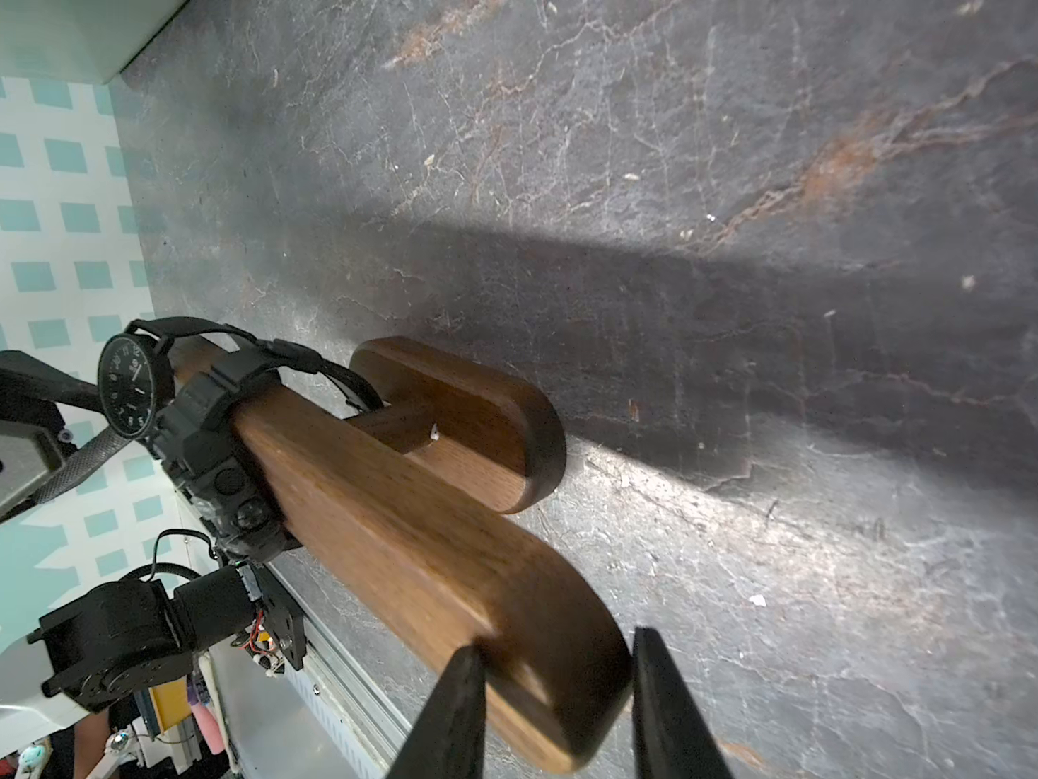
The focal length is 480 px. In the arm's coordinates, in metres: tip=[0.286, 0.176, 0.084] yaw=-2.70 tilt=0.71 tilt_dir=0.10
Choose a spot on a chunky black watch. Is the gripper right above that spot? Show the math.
Chunky black watch: at (179, 426)
Going straight down, the gripper lands at: (550, 682)
Offset right in the image ≈ -0.138 m
Offset up in the image ≈ 0.030 m
Image right, in the arm's axes = (cos(yaw), sin(yaw)) = (cos(-2.70), sin(-2.70)) = (-0.904, -0.427)
Image up, in the arm's axes = (-sin(yaw), cos(yaw)) = (0.427, -0.904)
Move = offset right · image right + offset up · image up = -0.138 · (-0.904, -0.427) + 0.030 · (0.427, -0.904) = (0.138, 0.032) m
New position = tip + move = (0.286, 0.176) + (0.138, 0.032) = (0.424, 0.208) m
Length of the move = √(0.138² + 0.032²) = 0.142 m
Lined up (within 0.02 m)? 0.142 ≥ 0.02, so no
